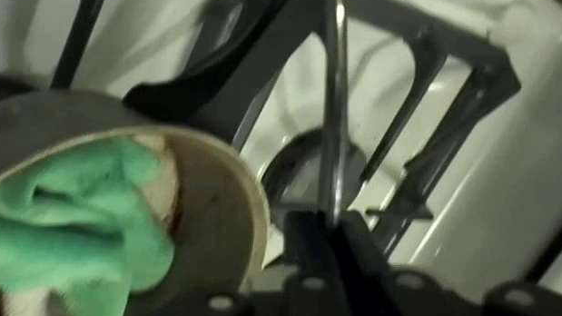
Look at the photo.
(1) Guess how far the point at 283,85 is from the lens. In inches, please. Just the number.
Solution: 15.1
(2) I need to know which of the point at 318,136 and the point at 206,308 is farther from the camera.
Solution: point at 318,136
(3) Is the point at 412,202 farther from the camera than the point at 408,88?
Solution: Yes.
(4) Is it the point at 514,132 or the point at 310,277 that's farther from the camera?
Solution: point at 514,132
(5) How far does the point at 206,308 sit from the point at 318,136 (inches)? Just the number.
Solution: 12.1
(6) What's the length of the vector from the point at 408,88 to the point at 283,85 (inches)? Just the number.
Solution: 4.2
